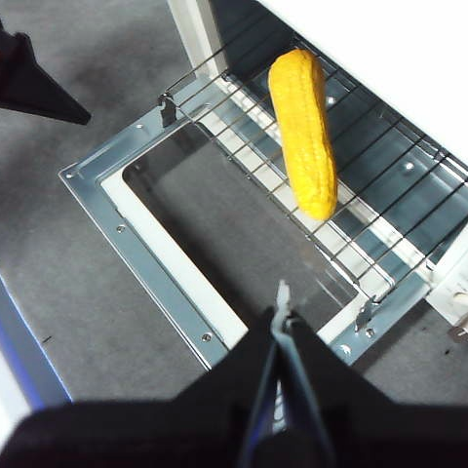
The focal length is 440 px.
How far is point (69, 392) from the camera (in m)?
0.357
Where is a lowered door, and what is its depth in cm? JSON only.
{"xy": [138, 245], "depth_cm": 35.6}
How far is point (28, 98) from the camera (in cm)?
33.7
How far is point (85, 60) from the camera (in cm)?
49.2
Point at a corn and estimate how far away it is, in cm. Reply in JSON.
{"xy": [305, 132], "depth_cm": 30.0}
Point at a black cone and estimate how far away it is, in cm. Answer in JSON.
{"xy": [25, 82], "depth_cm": 33.2}
